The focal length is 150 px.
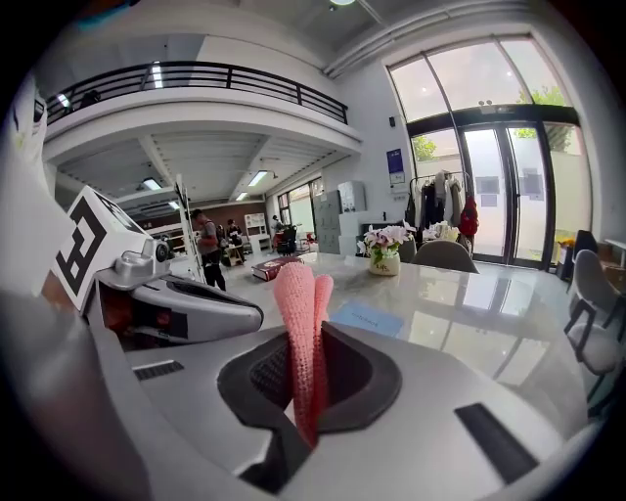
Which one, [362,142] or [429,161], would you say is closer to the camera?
[429,161]

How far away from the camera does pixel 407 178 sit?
7.860 feet

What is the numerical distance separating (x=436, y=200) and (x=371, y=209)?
1403 mm

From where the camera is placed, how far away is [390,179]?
8.677 feet

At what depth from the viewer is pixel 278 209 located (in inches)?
204.50

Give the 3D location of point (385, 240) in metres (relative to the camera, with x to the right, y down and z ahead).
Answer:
(0.253, -0.034, 0.496)

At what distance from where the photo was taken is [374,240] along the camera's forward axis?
51.6 cm

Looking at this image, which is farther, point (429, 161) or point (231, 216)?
point (231, 216)

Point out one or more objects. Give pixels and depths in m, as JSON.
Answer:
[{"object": "pink cloth", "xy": [300, 290], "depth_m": 0.097}]

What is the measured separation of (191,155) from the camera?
2.139 metres

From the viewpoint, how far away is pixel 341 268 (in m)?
0.677

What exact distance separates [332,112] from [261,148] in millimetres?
1795

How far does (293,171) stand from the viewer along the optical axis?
4.443m

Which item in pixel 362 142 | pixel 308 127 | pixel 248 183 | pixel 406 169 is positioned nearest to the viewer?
pixel 308 127

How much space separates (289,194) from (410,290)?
17.511ft

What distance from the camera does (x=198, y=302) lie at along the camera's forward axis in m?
0.088

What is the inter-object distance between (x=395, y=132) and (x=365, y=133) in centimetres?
71.3

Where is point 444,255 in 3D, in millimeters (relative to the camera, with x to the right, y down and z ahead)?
(675, 32, 624)
